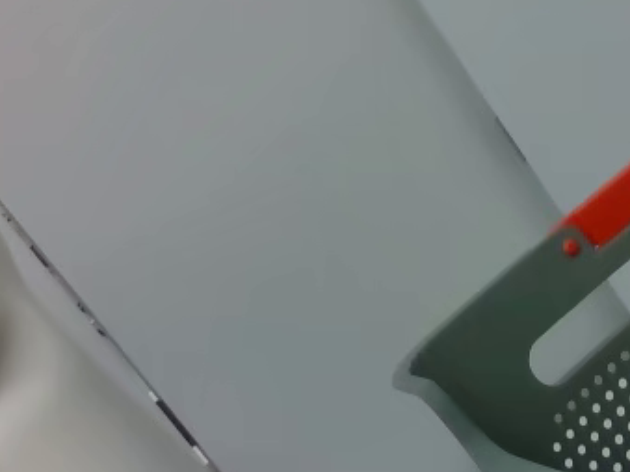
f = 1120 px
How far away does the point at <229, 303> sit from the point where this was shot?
813 mm from the camera.
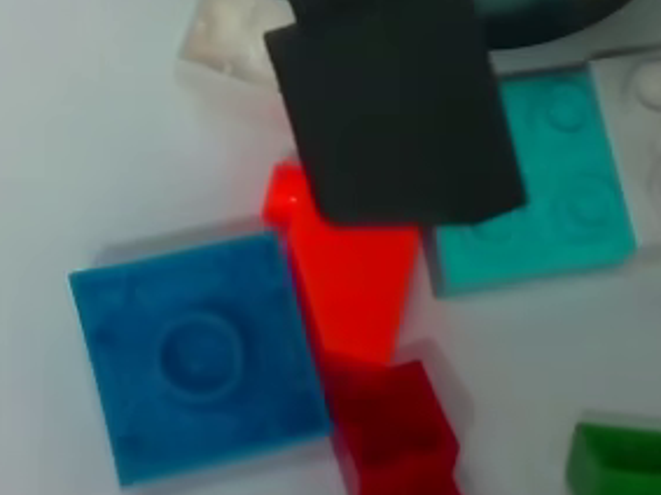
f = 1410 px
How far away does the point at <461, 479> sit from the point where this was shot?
215 mm from the camera.
